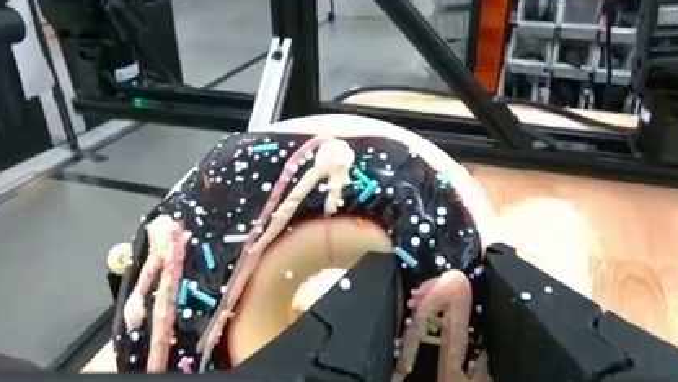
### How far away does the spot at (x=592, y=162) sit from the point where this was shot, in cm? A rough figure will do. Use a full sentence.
Looking through the camera, the spot at (x=592, y=162) is about 47 cm away.

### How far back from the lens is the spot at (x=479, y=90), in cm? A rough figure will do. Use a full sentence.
In this image, the depth of the spot at (x=479, y=90) is roughly 49 cm.

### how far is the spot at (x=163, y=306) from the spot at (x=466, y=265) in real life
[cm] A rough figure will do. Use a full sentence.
In the real scene, the spot at (x=466, y=265) and the spot at (x=163, y=306) are separated by 6 cm, point to point.

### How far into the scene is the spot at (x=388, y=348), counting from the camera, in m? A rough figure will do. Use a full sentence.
The camera is separated from the spot at (x=388, y=348) by 0.08 m.

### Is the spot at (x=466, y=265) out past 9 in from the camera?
no

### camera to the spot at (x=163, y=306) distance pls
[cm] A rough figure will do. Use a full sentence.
The depth of the spot at (x=163, y=306) is 10 cm.

